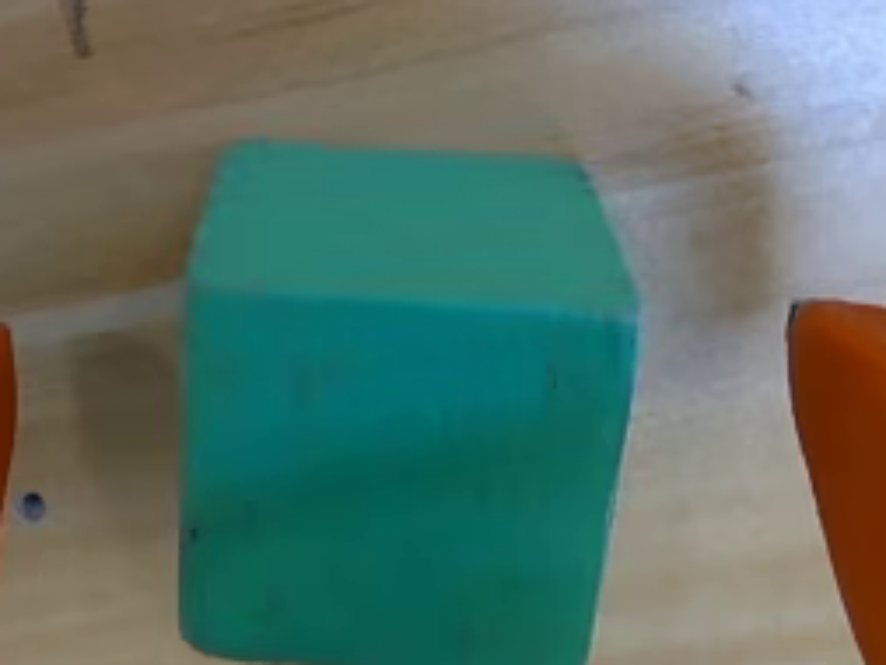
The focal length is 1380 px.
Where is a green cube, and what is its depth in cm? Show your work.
Pixel: (400, 407)
Opposite edges: (180, 399), (628, 423)
Apparent size = √((628 - 180)² + (423 - 399)²) = 449 px
Actual size ≈ 4.0 cm
Distance from the camera = focal length · actual size / apparent size = 1380 · 4.0 / 449 = 12.3 cm
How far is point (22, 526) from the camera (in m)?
0.179
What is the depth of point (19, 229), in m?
0.162
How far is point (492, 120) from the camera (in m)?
0.154
